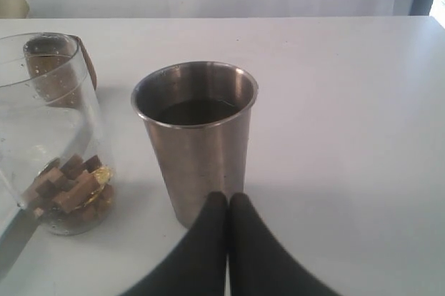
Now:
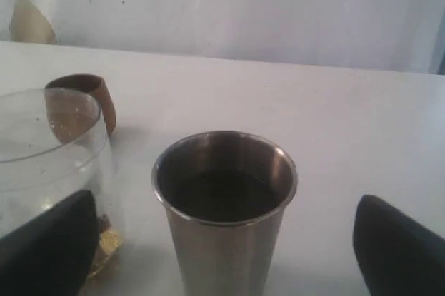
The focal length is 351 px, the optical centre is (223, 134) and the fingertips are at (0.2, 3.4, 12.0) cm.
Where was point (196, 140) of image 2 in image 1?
[170, 72]
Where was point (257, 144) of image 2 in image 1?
[221, 69]
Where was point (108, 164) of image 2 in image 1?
[93, 100]
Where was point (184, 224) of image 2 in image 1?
[164, 133]
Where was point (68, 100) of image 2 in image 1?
[48, 41]
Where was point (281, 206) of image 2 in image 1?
[244, 110]
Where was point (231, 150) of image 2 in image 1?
[200, 79]
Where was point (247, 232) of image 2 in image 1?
[216, 132]
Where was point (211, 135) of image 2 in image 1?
[182, 67]
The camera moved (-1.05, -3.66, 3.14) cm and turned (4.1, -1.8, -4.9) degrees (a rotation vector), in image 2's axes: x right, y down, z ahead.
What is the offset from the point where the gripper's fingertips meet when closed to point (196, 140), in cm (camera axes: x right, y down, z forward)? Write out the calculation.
Same point in image 1: (170, 72)
Lens distortion: small
Without the rotation = (170, 72) rotated by (-4.1, 1.8, 4.9) degrees = (186, 94)
Shift in y = 94 - 140 = -46 px
Pixels from centre = 94 - 134 = -40 px
Depth = (focal length * move down - pixels from centre * move ahead) / shift = (351 * (-3.66) - (-40) * 3.14) / (-46) = (-1284.66 - (-125.6)) / (-46) = -1159.06 / (-46) = 25.2 cm
Right of the camera = (x - centre x) * depth / focal length = (196 - 223) * 25.2 / 351 = -1.9 cm
Down from the camera = (y - centre y) * depth / focal length = (140 - 134) * 25.2 / 351 = 0.4 cm
Offset = (right, down, depth) - fingertips = (-1.9, 0.4, 25.2) - (0.2, 3.4, 12.0) = (-2.1, -3.0, 13.2) cm
Between the fingers? no
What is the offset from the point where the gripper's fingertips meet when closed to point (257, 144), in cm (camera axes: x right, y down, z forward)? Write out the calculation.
Same point in image 1: (221, 69)
Lens distortion: small
Without the rotation = (221, 69) rotated by (-4.1, 1.8, 4.9) degrees = (236, 95)
Shift in y = 95 - 144 = -49 px
Pixels from centre = 95 - 134 = -39 px
Depth = (focal length * move down - pixels from centre * move ahead) / shift = (351 * (-3.66) - (-39) * 3.14) / (-49) = (-1284.66 - (-122.46)) / (-49) = -1162.2 / (-49) = 23.7 cm
Right of the camera = (x - centre x) * depth / focal length = (257 - 223) * 23.7 / 351 = 2.3 cm
Down from the camera = (y - centre y) * depth / focal length = (144 - 134) * 23.7 / 351 = 0.7 cm
Offset = (right, down, depth) - fingertips = (2.3, 0.7, 23.7) - (0.2, 3.4, 12.0) = (2.1, -2.7, 11.7) cm
Between the fingers? no
